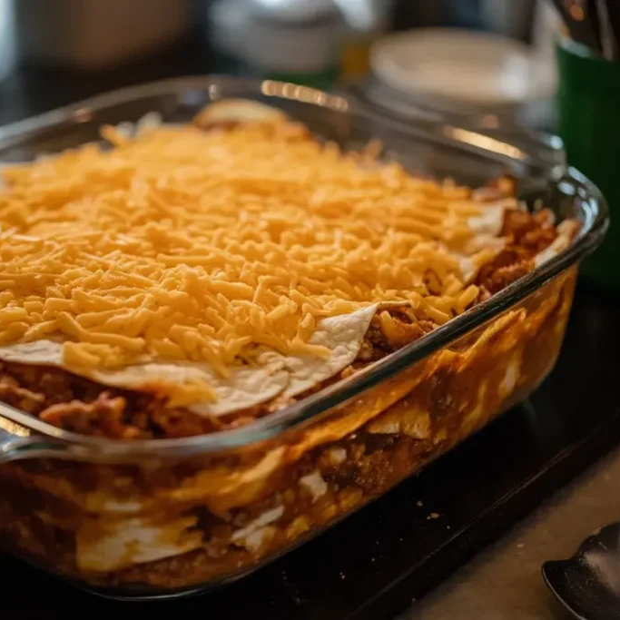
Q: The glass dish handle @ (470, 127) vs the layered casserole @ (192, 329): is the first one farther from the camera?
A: yes
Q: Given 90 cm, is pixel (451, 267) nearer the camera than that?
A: yes
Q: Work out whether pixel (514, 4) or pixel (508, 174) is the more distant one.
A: pixel (514, 4)
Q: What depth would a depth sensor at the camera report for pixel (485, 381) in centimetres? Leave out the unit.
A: 69
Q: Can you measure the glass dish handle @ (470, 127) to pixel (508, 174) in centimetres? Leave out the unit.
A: 9
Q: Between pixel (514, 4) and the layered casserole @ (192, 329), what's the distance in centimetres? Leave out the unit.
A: 66
